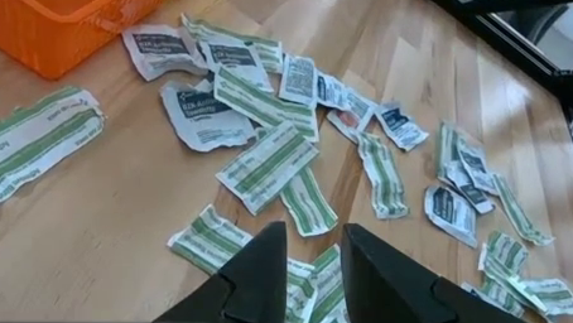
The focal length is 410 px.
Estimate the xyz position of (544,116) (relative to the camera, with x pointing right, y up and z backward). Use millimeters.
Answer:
(385, 66, -617)

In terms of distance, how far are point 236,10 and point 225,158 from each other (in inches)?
6.65

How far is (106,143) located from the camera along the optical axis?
223mm

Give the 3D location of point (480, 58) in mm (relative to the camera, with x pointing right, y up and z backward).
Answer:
(290, 154, -623)

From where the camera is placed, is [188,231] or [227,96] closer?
[188,231]

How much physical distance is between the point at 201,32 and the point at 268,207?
15.4 centimetres

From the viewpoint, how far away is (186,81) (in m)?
0.280

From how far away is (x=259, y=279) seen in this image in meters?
0.072

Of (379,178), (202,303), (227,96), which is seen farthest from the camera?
(379,178)

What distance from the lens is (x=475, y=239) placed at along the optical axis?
1.123 ft

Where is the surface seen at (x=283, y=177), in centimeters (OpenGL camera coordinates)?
(-0.2, -1.1, -27.2)

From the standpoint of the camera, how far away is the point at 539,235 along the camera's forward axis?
398 millimetres

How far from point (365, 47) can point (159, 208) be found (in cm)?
31.6

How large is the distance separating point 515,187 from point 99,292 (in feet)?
1.373

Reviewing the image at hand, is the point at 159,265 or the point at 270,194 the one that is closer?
the point at 159,265

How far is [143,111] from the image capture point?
0.248m

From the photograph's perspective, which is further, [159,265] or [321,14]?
[321,14]

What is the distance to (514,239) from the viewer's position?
37.3 centimetres

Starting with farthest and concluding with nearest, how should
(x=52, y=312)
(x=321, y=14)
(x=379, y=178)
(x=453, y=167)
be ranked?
1. (x=321, y=14)
2. (x=453, y=167)
3. (x=379, y=178)
4. (x=52, y=312)

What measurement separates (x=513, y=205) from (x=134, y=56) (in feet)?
1.218

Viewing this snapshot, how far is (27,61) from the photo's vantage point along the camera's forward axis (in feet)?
0.714

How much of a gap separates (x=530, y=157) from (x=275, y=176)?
386 mm

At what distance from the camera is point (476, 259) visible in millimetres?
327
